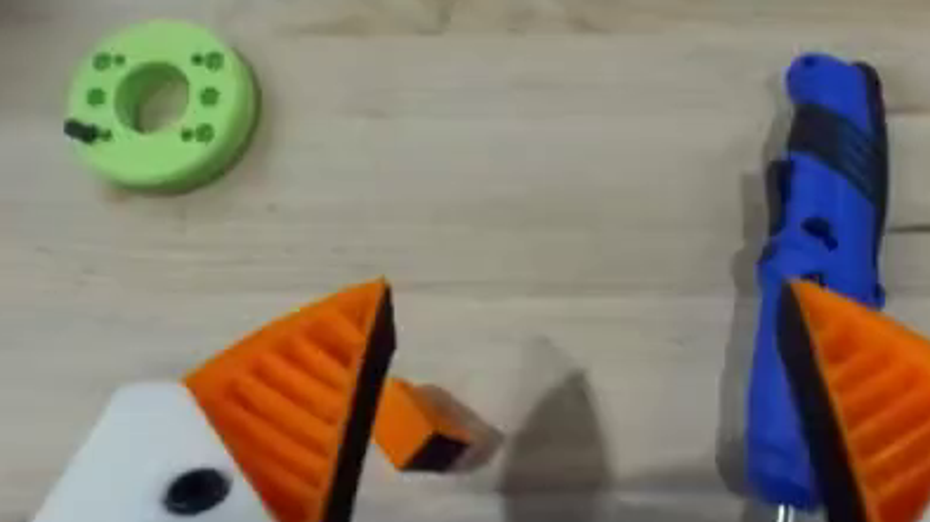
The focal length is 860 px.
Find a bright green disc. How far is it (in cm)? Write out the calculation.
Location: (168, 159)
Edges: (69, 106), (256, 106)
Size in the image = 256 - 69 = 187 px
Physical size ≈ 9.0 cm
Depth = focal length · physical size / size in the image = 860 · 9.0 / 187 = 41.4 cm
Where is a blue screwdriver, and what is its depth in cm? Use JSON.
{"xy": [829, 173], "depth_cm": 38.0}
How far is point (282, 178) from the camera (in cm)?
43.0
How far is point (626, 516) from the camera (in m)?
0.383
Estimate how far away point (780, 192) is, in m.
0.391
